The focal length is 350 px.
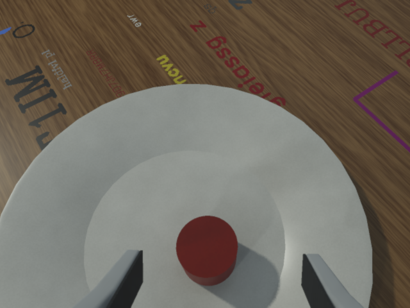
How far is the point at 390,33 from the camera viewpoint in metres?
0.258

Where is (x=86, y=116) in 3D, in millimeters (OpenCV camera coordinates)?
(-69, -22, 213)

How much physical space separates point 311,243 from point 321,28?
0.551ft

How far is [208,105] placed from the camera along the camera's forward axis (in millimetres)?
217

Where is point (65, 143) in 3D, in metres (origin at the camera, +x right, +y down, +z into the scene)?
(-0.079, -0.006, 0.207)

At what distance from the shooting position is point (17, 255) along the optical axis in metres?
0.179

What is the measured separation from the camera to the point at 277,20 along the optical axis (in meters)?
0.269

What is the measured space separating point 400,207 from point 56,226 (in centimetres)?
18.8

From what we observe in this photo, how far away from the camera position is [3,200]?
21.0 centimetres

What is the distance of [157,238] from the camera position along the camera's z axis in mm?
190

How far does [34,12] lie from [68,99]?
0.093 metres

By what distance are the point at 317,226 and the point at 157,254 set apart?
0.276 feet

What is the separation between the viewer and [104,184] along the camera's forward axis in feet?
0.672

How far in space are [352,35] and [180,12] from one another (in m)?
0.132

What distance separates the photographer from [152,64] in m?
0.253

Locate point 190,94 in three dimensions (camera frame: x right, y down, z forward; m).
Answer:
(-0.009, -0.036, 0.219)

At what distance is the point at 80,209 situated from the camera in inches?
7.76
